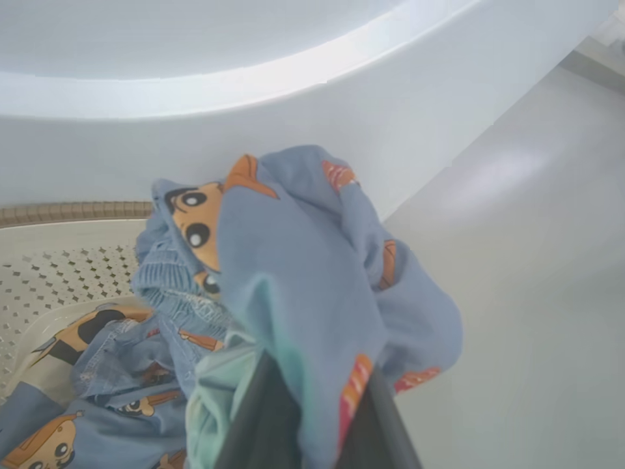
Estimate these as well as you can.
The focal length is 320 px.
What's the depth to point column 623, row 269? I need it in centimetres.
Maybe 66.9 centimetres.
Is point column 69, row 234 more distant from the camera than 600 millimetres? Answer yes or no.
No.
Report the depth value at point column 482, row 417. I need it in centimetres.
About 40.7 centimetres.
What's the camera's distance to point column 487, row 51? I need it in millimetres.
The camera is 170 millimetres from point column 487, row 51.
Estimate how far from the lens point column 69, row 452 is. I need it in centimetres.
21.5 centimetres.
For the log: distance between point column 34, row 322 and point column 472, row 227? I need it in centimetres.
It comes to 60.3 centimetres.
